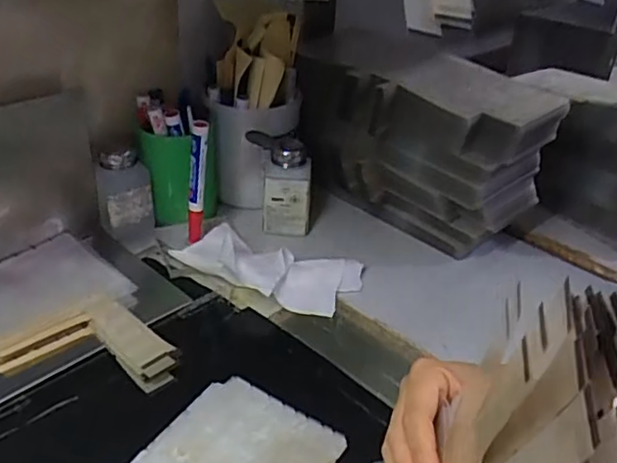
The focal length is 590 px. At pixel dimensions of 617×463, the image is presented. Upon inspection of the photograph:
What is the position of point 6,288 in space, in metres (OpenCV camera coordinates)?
(-0.296, 0.055, 0.580)

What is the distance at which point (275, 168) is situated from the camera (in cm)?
66.6

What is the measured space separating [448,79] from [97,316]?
0.42 meters

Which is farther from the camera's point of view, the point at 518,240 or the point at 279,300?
the point at 518,240

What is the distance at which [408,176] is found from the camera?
0.65 m

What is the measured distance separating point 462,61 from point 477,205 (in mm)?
164

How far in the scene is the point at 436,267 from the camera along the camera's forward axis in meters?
0.66

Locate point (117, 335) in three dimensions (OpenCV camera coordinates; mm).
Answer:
(-173, 94, 534)

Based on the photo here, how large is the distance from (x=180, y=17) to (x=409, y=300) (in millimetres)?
403

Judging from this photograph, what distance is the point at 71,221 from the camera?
2.115ft

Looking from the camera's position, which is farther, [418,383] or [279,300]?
[279,300]

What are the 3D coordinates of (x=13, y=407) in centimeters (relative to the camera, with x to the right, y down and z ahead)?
(-23.5, 14.0, 47.2)

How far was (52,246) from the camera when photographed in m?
0.63

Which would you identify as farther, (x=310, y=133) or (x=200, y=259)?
(x=310, y=133)

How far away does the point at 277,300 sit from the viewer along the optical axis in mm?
587

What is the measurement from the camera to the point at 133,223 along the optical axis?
66.9cm

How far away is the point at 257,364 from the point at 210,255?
144mm

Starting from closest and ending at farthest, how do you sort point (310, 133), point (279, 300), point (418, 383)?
point (418, 383), point (279, 300), point (310, 133)

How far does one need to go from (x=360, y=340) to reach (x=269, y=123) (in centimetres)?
26.6

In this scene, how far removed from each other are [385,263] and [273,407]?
0.804ft

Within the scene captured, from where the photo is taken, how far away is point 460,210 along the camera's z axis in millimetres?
628

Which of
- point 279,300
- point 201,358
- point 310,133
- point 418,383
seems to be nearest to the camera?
point 418,383

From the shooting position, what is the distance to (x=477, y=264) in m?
0.66
